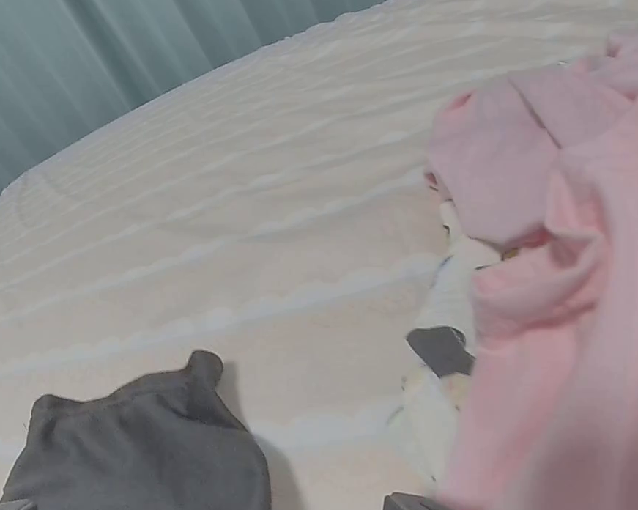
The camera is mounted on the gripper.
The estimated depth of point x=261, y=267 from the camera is 9.3 inches.
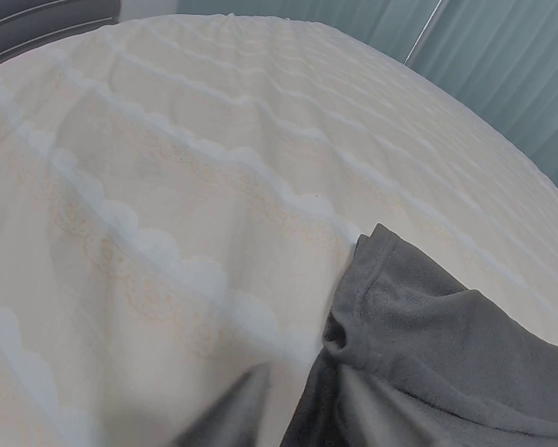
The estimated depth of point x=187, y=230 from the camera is 4.7 inches.
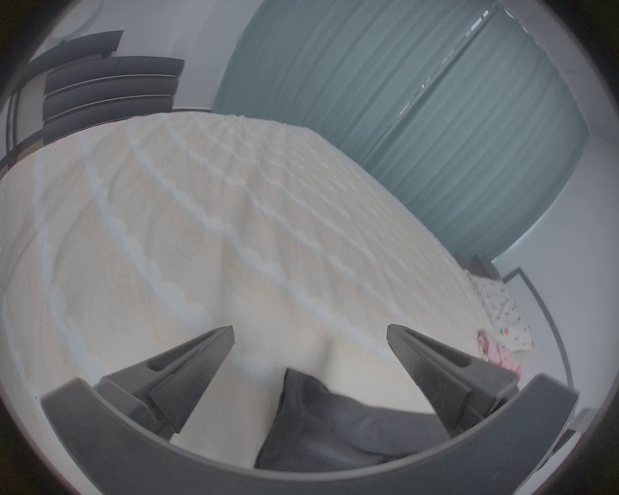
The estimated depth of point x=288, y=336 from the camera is 5.1 inches.
